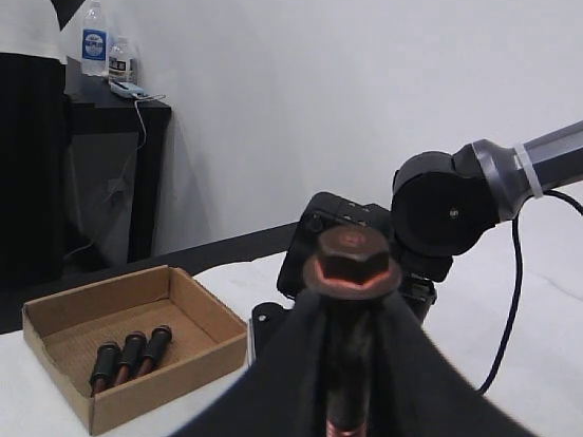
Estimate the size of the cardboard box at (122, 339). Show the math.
True size ~ 16.6 cm
Edges: (50, 374), (213, 297)
Size in the image = sqrt((213 - 50)**2 + (374 - 297)**2) = 180 px
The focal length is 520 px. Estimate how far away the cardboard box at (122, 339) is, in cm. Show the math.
Depth = focal length * true size / size in the image = 520 * 16.6 / 180 = 48.0 cm
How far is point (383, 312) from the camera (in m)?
0.10
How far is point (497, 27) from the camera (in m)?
0.76
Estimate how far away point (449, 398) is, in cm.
7.4
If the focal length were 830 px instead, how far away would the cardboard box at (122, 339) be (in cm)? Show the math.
Depth = focal length * true size / size in the image = 830 * 16.6 / 180 = 76.5 cm
